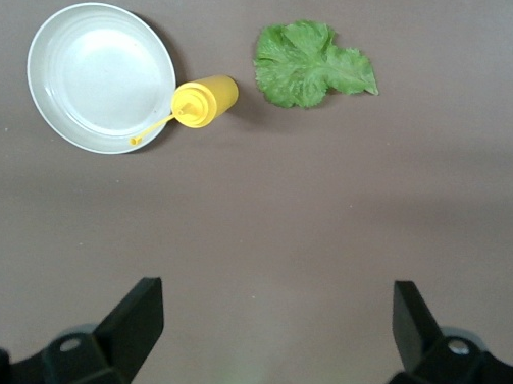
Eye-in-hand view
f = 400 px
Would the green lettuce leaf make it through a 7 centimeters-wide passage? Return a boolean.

false

